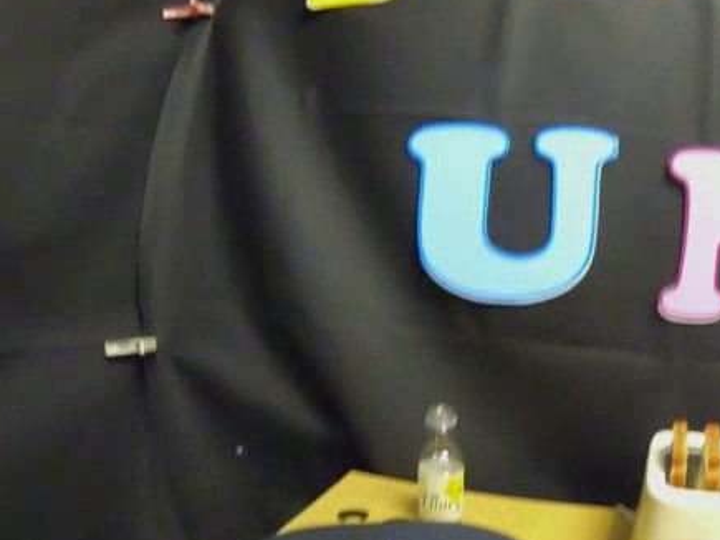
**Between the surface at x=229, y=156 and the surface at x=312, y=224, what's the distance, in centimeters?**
25.1

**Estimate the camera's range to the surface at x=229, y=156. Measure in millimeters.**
994

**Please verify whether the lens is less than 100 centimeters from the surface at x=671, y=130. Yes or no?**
Yes.

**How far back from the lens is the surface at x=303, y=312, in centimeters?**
90.2

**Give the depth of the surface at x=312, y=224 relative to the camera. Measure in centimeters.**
91.7

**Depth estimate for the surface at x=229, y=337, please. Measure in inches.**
37.8

